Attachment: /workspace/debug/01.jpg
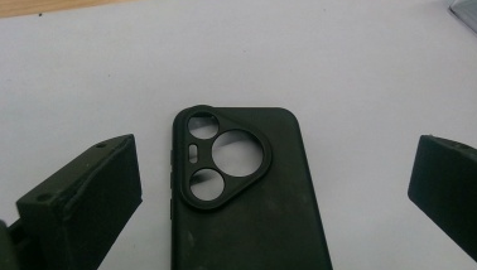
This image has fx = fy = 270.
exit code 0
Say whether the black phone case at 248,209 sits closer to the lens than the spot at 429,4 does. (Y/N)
Y

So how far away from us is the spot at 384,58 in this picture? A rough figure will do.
228 millimeters

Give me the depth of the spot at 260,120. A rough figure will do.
167 millimeters

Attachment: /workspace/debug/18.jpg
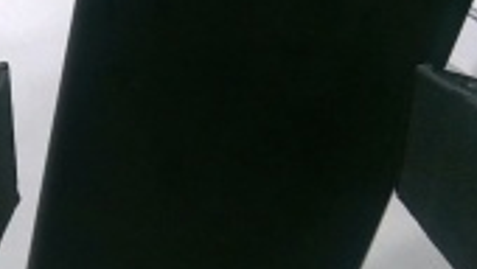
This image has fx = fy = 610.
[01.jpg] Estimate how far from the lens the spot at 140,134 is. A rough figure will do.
163 millimeters

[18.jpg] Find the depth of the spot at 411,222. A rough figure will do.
264 millimeters

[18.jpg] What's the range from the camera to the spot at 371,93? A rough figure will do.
126 millimeters

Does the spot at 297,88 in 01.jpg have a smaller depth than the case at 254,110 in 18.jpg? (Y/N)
N

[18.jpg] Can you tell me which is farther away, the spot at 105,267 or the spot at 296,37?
the spot at 105,267

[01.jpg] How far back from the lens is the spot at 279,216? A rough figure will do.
139 millimeters

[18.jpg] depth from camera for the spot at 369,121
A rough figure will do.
127 millimeters

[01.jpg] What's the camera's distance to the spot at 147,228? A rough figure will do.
137 millimeters

